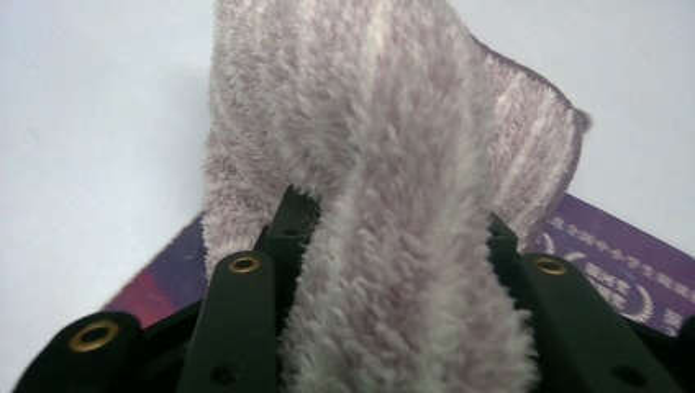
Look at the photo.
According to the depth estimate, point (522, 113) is 11.9 centimetres from the camera.
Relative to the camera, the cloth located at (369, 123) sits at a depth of 7.4 centimetres.
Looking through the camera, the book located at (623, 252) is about 12.4 centimetres away.
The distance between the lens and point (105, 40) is 17.6 centimetres.
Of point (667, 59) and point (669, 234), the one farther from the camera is point (667, 59).
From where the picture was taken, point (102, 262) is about 12.2 centimetres away.
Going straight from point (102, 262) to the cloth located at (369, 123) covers 10.8 centimetres.
